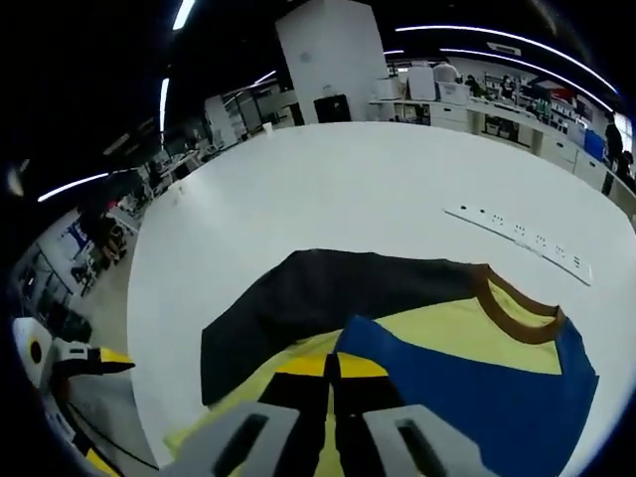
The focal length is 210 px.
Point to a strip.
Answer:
(522, 238)

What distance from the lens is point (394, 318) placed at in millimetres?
187

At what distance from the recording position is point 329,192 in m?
0.401

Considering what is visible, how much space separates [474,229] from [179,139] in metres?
5.912

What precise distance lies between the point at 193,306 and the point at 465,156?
2.202ft

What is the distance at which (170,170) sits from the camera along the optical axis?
3293 mm

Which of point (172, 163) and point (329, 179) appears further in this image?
point (172, 163)

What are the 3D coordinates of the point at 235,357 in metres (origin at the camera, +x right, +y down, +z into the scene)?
(-0.100, 0.112, 0.194)

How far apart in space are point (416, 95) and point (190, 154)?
4.530 m

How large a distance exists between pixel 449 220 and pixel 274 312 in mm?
273

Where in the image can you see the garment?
(477, 368)

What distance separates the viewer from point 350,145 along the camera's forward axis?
59.7 centimetres

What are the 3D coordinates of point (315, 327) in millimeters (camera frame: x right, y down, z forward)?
(-11, 72, 198)

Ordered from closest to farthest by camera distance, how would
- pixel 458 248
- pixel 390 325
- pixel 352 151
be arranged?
pixel 390 325, pixel 458 248, pixel 352 151

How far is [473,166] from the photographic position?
370mm

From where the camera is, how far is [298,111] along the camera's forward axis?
8.699 ft

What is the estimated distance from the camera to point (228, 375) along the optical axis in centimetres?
17.9

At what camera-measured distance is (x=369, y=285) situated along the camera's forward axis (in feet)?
0.726
